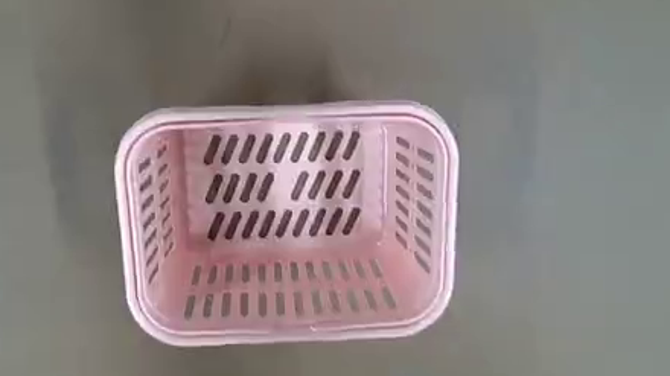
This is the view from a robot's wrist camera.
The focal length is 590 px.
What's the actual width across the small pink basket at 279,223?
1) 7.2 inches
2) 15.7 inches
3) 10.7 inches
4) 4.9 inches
3)
